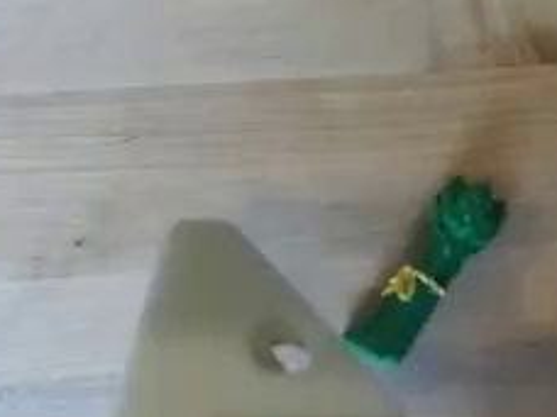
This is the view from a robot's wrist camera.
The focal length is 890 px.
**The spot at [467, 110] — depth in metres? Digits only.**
0.446

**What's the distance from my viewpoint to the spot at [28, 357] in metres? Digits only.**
0.442

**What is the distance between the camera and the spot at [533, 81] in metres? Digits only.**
0.446

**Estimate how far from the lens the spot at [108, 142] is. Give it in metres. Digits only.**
0.454

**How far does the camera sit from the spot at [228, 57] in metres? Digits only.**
0.457

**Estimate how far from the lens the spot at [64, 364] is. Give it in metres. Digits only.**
0.440

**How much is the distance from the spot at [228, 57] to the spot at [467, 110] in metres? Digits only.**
0.126

